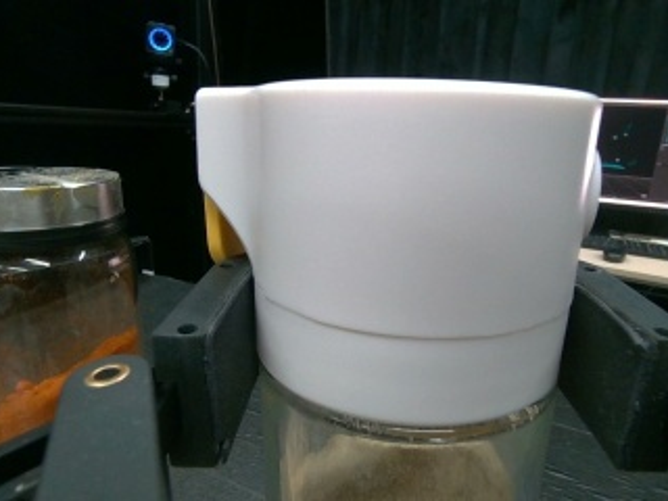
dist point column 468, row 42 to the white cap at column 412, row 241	232 cm.
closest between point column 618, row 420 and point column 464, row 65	Point column 618, row 420.
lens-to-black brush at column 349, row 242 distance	Not in this picture.
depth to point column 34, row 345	15 cm.
